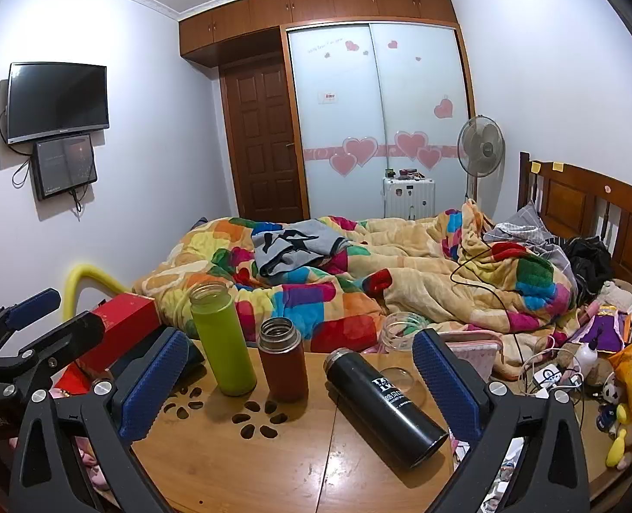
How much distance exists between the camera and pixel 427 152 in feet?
6.533

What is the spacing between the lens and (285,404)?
35.7 centimetres

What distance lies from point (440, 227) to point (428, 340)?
105.2 centimetres

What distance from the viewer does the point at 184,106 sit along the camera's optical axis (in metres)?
1.993

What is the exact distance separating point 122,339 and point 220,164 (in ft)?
8.509

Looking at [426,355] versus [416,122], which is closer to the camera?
[426,355]

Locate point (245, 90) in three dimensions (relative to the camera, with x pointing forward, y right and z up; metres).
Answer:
(2.475, -0.742, 1.833)

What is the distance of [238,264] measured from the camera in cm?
108.4

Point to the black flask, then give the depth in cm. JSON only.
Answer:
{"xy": [386, 406], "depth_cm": 27.7}

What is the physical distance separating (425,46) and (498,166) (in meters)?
1.163

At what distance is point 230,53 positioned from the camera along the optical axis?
207.1cm

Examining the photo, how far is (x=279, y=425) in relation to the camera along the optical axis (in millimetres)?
322

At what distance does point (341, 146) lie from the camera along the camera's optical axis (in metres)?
2.099

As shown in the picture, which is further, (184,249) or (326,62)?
(326,62)

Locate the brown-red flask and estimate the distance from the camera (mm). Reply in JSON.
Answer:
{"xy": [283, 361], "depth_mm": 328}

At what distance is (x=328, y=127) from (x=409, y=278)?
5.793 ft

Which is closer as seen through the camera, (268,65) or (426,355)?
(426,355)

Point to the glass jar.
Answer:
(399,350)

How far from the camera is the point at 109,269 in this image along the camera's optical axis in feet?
4.149

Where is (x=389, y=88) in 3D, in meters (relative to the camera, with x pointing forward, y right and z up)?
(1.824, 0.624, 1.366)
